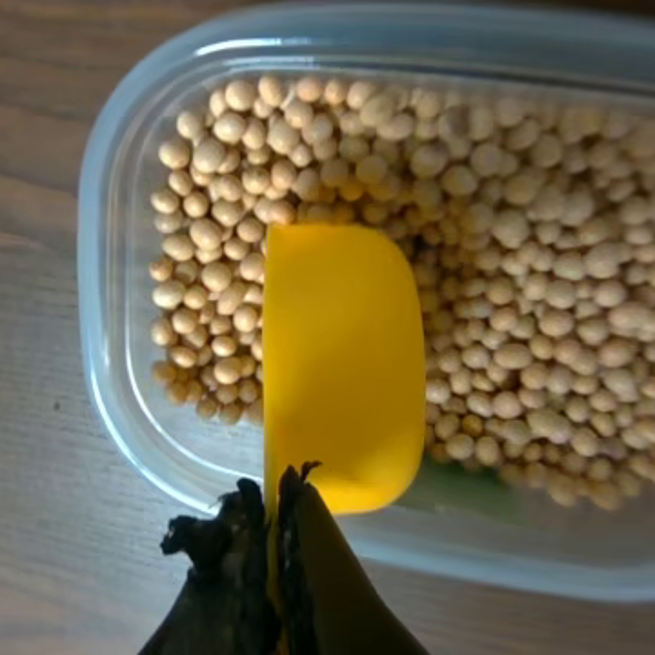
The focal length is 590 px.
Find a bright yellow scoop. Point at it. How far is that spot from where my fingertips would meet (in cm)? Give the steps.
Where the fingertips would meet: pixel (253, 541), depth: about 9.5 cm
Bright yellow scoop: pixel (342, 315), depth: about 11.9 cm
Forward = object depth - fingertip depth = 11.9 - 9.5 = 2.4 cm
Right of the fingertips: about 1.8 cm
Down from the fingertips: about -3.7 cm
Straight-line distance = sqrt(forward^2 + right^2 + down^2) = sqrt(2.4^2 + 1.8^2 + (-3.7)^2) = 4.8 cm
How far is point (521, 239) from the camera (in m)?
0.137
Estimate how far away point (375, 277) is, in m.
0.123
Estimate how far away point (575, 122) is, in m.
0.126
